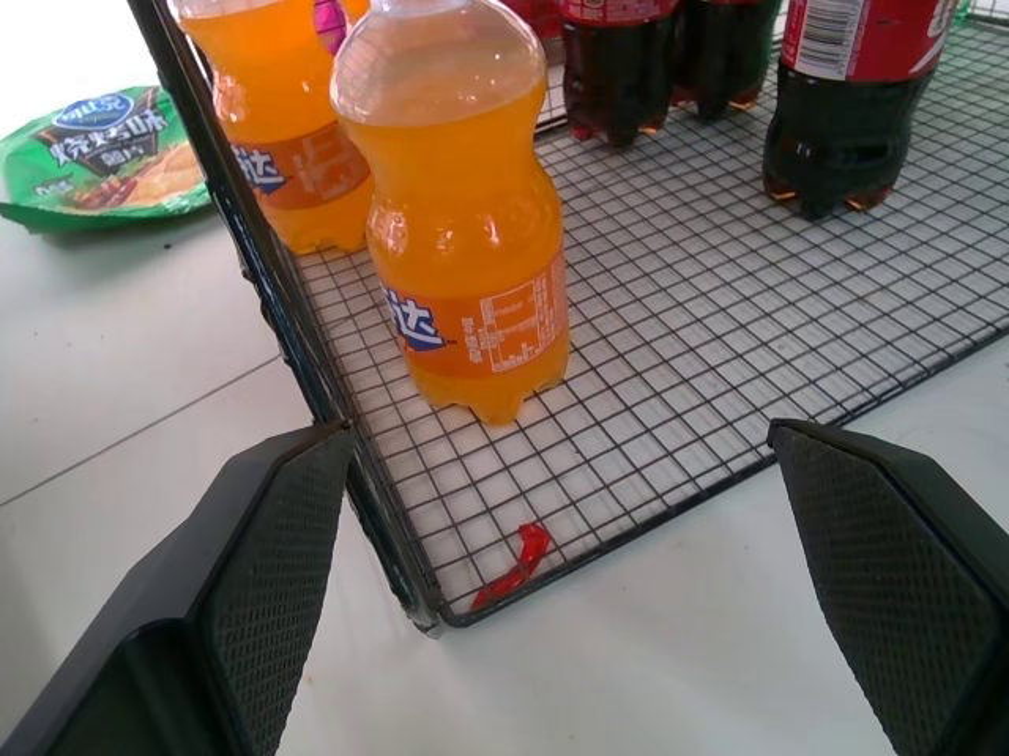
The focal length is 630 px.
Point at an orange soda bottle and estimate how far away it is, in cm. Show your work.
Position in the image: (465, 237)
Opposite edges: (367, 220), (560, 200)
Size in pixels = √((560 − 367)² + (220 − 200)²) = 194 px
True size ≈ 5.9 cm
Distance from the camera = focal length × true size / size in pixels = 630 × 5.9 / 194 = 19.2 cm
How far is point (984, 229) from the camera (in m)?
0.275
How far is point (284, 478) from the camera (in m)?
0.077
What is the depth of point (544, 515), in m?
0.205
